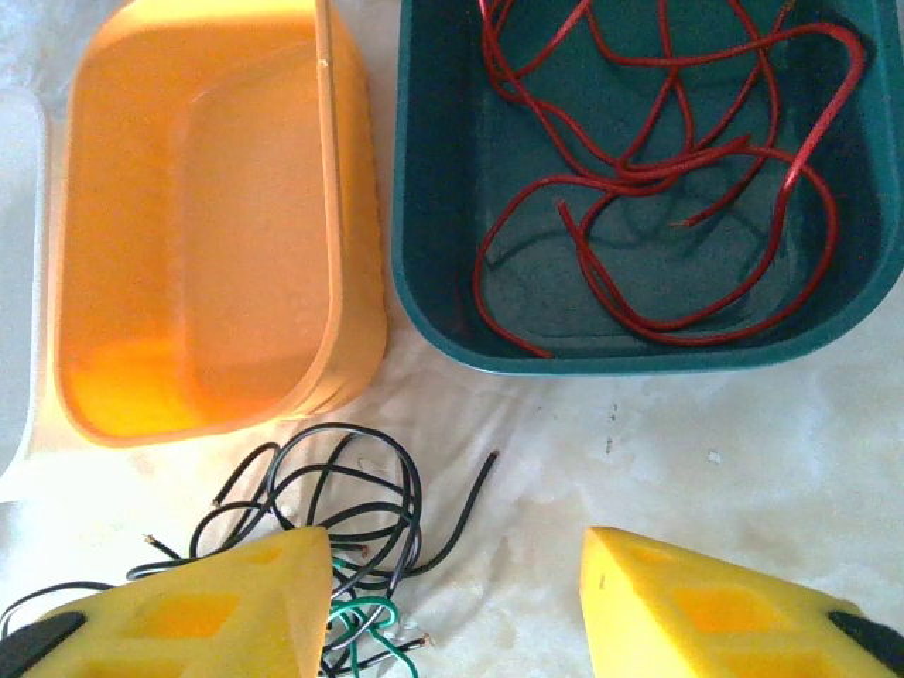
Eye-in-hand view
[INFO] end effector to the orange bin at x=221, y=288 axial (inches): 9.2
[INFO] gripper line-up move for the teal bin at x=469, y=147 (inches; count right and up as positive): (+0.3, +1.6)
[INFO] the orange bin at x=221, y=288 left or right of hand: left
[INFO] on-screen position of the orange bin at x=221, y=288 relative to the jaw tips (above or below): above
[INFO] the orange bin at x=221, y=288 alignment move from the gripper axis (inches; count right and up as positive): (-5.2, -1.5)
